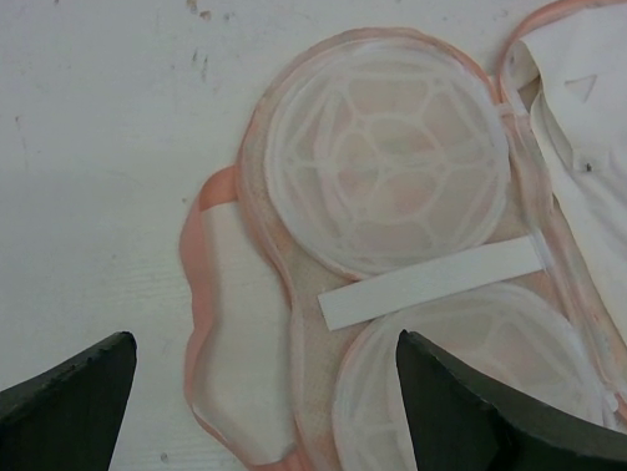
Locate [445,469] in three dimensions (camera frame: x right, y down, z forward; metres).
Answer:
(0.029, 0.051, 0.104)

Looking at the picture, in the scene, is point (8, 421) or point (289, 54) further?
point (289, 54)

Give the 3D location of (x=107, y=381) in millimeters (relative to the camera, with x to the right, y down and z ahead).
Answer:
(-52, 37, 119)

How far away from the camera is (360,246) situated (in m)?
0.299

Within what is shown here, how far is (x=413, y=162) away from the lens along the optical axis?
312mm

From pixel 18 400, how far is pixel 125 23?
309 mm

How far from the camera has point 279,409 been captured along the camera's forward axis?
28.0cm

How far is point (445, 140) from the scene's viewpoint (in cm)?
31.3

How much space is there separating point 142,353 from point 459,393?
0.759 feet

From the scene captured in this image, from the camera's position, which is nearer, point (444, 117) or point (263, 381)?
point (263, 381)

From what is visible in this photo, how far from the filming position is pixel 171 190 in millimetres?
306

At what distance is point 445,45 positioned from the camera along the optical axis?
1.084 ft

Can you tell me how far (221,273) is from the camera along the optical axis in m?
0.296

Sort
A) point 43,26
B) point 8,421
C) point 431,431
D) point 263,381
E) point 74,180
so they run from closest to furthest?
point 8,421, point 431,431, point 263,381, point 74,180, point 43,26

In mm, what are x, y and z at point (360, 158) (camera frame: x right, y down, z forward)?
(30, -49, 314)

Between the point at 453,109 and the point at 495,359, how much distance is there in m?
0.158

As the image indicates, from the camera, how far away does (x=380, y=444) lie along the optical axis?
27.5cm

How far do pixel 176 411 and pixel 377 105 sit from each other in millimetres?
229

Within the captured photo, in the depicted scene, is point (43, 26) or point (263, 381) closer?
point (263, 381)

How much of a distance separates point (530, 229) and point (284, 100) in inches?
6.87

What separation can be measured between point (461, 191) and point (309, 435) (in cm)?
17.2

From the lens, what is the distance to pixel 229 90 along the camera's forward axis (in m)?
0.324

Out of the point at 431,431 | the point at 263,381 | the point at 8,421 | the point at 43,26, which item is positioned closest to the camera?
the point at 8,421
